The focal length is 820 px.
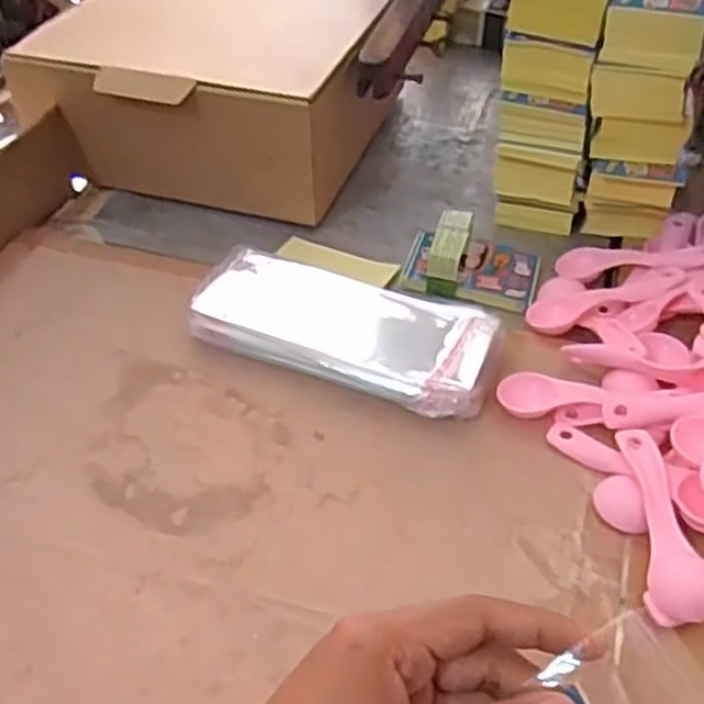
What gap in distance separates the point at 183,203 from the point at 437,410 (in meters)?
0.305

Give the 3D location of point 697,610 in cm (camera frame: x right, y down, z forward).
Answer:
(17.1, 12.8, 39.8)

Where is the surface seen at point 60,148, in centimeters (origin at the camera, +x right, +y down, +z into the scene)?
(-23.7, -16.5, 67.4)

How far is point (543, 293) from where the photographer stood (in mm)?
586

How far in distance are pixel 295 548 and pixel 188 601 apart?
0.061 m

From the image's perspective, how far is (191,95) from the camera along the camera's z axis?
0.600m

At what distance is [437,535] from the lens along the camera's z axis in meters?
0.439

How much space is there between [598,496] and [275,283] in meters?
0.249

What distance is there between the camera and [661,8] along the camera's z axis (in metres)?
0.521

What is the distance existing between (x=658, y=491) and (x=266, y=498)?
214 mm

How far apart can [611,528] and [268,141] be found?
366 mm

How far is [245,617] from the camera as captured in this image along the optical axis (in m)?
0.403

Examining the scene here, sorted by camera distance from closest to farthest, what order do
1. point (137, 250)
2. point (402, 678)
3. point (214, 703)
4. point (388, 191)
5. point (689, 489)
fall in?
1. point (402, 678)
2. point (214, 703)
3. point (689, 489)
4. point (137, 250)
5. point (388, 191)

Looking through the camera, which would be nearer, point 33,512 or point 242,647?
point 242,647

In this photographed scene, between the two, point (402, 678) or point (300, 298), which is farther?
point (300, 298)

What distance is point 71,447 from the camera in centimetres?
47.8

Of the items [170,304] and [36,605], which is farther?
[170,304]

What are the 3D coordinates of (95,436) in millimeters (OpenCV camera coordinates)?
(-153, 50, 483)

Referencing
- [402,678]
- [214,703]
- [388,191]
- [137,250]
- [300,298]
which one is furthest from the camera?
[388,191]

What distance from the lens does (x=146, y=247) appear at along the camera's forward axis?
0.626 meters

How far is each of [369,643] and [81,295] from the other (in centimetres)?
38.4

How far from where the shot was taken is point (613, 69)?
55.6 cm

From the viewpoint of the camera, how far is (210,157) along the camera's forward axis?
0.632m
